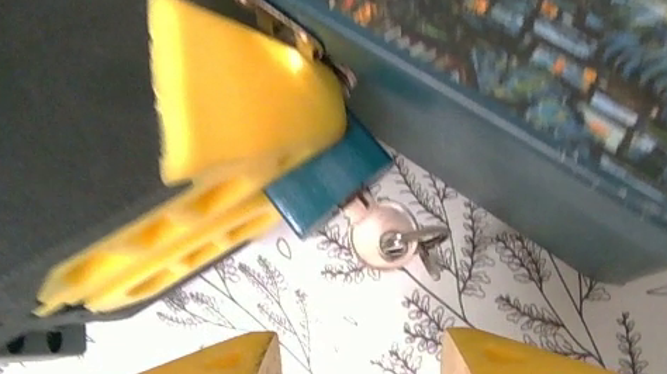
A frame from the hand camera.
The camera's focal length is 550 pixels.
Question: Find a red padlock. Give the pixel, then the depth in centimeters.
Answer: Not in this picture.

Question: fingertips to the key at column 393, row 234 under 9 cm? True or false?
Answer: True.

